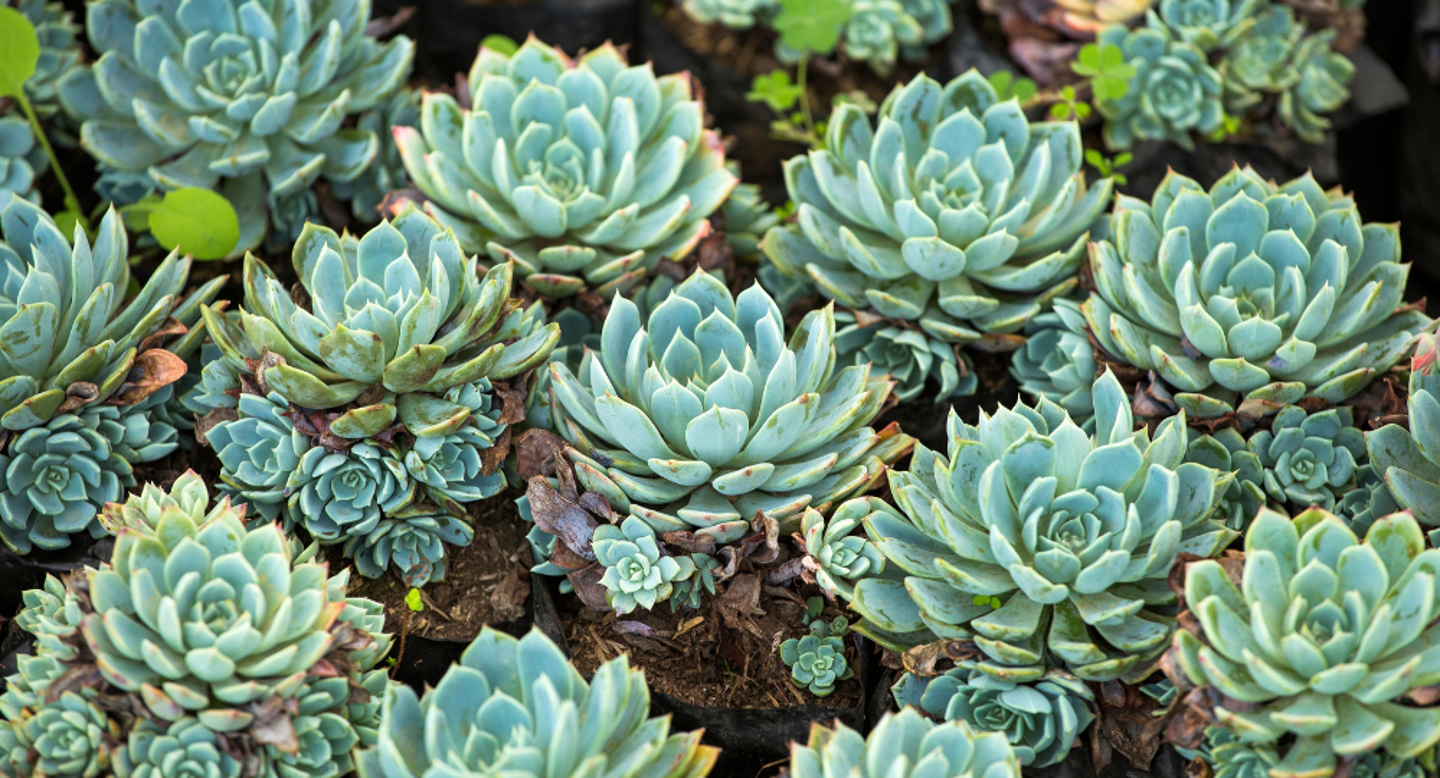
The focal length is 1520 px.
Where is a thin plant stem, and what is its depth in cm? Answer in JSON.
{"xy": [54, 162], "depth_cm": 57.1}
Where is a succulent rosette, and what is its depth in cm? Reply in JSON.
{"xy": [1041, 539], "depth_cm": 44.9}
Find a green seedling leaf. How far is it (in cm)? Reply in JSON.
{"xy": [196, 224], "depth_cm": 54.9}
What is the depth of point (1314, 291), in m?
0.511
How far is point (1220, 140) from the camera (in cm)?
65.7
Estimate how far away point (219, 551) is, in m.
0.439
